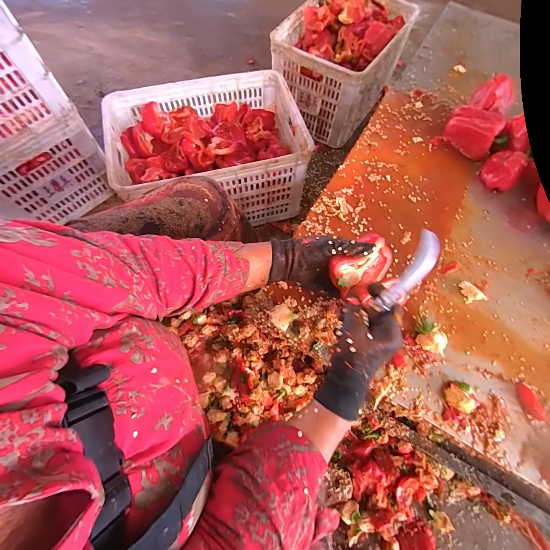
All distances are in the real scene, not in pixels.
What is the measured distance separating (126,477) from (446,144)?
0.754 m

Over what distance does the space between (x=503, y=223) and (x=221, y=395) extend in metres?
0.725

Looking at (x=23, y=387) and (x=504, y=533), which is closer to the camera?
(x=23, y=387)

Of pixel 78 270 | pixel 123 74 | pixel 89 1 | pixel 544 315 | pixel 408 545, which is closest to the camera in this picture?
pixel 78 270

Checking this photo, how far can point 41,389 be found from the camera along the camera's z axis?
0.155 meters

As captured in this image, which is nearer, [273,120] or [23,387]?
[23,387]

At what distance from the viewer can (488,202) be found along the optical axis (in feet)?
1.845

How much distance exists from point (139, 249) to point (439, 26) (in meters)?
1.070

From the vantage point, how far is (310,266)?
0.380 metres

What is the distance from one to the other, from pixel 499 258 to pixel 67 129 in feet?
3.431

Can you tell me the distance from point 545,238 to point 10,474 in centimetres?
78.1

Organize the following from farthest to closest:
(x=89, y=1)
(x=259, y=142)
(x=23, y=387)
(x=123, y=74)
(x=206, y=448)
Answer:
1. (x=89, y=1)
2. (x=123, y=74)
3. (x=259, y=142)
4. (x=206, y=448)
5. (x=23, y=387)

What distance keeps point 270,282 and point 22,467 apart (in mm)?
288

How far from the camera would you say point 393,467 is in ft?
2.237

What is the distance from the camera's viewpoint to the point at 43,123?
69.1 cm

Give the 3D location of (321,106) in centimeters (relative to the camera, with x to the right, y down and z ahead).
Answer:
(16.9, -60.5, 100.1)

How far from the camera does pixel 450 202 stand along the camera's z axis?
55.6cm

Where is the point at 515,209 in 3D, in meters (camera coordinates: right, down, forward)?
(0.486, -0.131, 0.560)

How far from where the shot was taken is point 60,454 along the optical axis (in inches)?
6.28

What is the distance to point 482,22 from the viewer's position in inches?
33.01

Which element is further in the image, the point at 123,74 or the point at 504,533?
the point at 123,74

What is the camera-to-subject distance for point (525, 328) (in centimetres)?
45.9

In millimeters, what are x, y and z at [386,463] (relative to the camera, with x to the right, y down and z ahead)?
(277, 468, 689)
